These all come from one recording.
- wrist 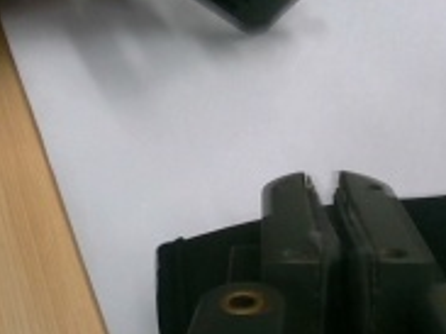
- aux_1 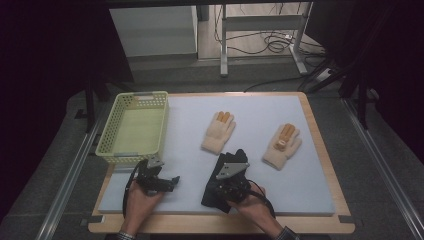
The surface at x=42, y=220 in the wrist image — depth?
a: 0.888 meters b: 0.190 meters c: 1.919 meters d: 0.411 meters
b

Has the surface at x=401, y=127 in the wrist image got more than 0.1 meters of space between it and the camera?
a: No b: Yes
b

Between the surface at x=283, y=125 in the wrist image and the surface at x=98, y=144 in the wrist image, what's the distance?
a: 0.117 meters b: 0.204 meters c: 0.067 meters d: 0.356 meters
c

